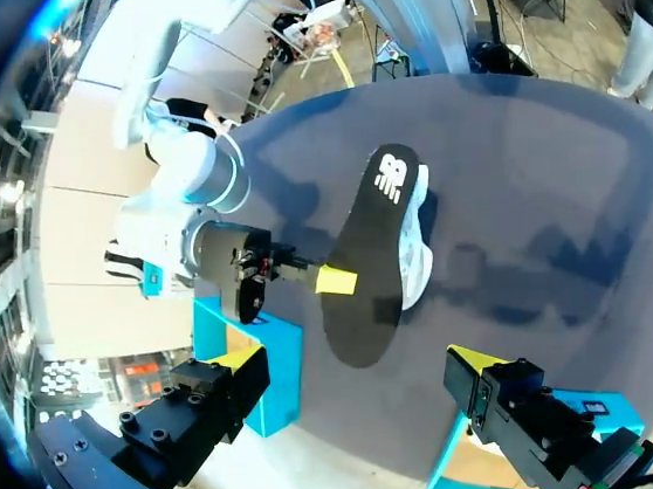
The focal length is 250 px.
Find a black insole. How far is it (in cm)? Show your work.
Pixel: (361, 321)
Opposite edges: (332, 250), (398, 258)
Apparent span = √((398 − 332)² + (258 − 250)²) = 66 px
True span ≈ 6.9 cm
Distance = focal length × true span / apparent span = 250 × 6.9 / 66 = 26.1 cm
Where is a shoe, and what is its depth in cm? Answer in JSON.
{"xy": [414, 255], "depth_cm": 40.4}
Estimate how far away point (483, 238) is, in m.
0.40
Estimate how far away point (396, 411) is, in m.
0.46
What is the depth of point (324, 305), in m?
0.26
